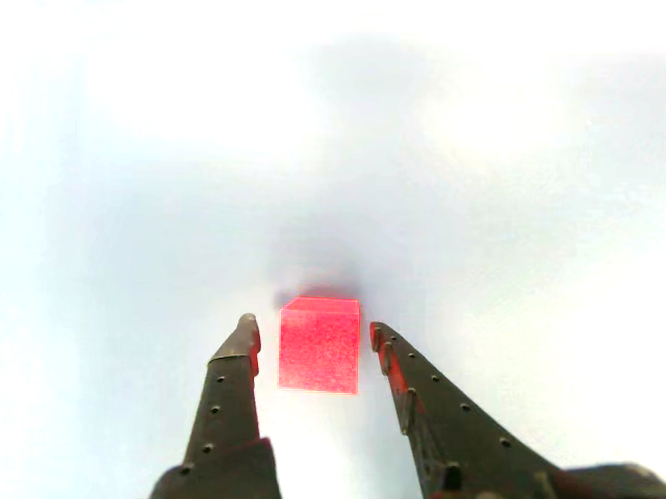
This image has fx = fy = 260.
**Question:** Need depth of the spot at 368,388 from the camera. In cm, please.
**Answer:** roughly 15.5 cm

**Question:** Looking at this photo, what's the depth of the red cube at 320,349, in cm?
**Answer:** roughly 11.9 cm

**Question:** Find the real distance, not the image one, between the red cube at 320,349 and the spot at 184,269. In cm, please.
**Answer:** roughly 10.2 cm

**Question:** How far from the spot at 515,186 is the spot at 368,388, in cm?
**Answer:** roughly 14.9 cm

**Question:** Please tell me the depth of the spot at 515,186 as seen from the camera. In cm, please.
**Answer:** roughly 15.0 cm

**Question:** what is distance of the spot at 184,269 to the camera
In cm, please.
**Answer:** roughly 16.2 cm

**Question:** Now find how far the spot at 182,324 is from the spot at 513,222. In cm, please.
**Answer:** roughly 21.2 cm

